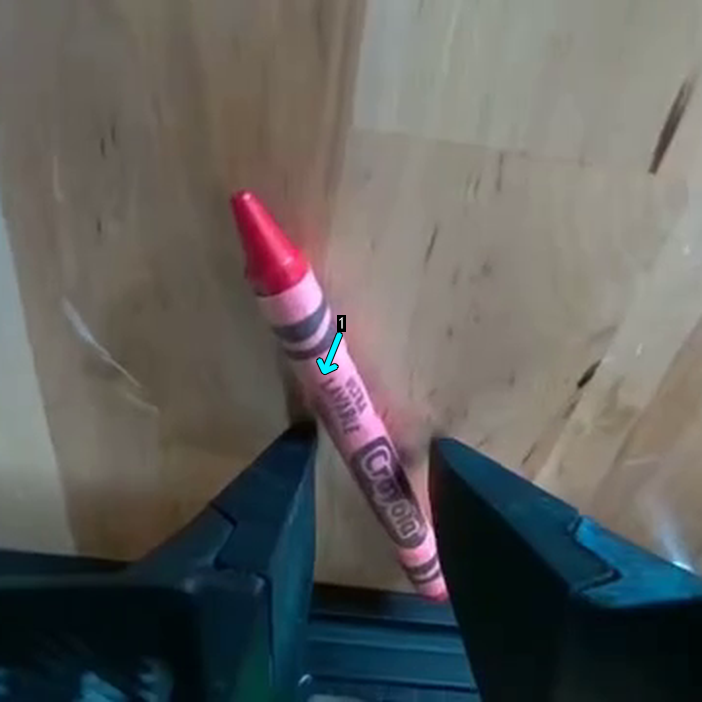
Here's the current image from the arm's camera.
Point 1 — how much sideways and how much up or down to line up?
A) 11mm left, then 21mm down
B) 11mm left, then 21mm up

B) 11mm left, then 21mm up

